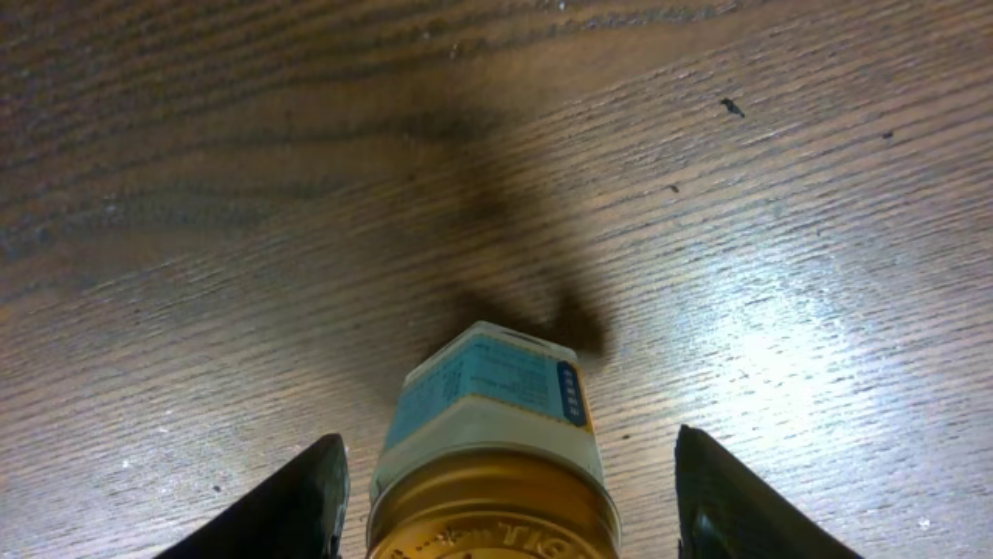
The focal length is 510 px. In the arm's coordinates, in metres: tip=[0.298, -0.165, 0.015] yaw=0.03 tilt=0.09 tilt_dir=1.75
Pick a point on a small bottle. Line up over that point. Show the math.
Small bottle: at (487, 491)
Going straight down, the gripper lands at: (493, 388)
Gap right in the image ≈ -0.001 m
Gap up in the image ≈ 0.013 m (measured parallel to the ground, though from here the point appears below the landing spot)
Image right, in the arm's axes = (cos(yaw), sin(yaw)) = (cos(0.03), sin(0.03)) = (1.000, 0.030)
Image up, in the arm's axes = (-sin(yaw), cos(yaw)) = (-0.030, 1.000)
Move = gap right * image right + gap up * image up = -0.001 * (1.000, 0.030) + 0.013 * (-0.030, 1.000) = (-0.001, 0.013) m
Goal = tip + move = (0.298, -0.165) + (-0.001, 0.013) = (0.297, -0.152) m
Distance to move = sqrt((-0.001)^2 + 0.013^2) = 0.013 m
Lined up already (within 0.02 m)? 0.013 < 0.02, so yes
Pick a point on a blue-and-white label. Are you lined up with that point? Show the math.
Blue-and-white label: at (491, 370)
Going straight down, the gripper lands at: (493, 388)
Gap right in the image ≈ 0.000 m
Gap up in the image ≈ 0.018 m
Image right, in the arm's axes = (cos(yaw), sin(yaw)) = (cos(0.03), sin(0.03)) = (1.000, 0.030)
Image up, in the arm's axes = (-sin(yaw), cos(yaw)) = (-0.030, 1.000)
Move = gap right * image right + gap up * image up = 0.000 * (1.000, 0.030) + 0.018 * (-0.030, 1.000) = (-0.001, 0.018) m
Goal = tip + move = (0.298, -0.165) + (-0.001, 0.018) = (0.297, -0.147) m
Distance to move = sqrt((-0.001)^2 + 0.018^2) = 0.018 m
Lined up (within 0.02 m)? 0.018 < 0.02, so yes
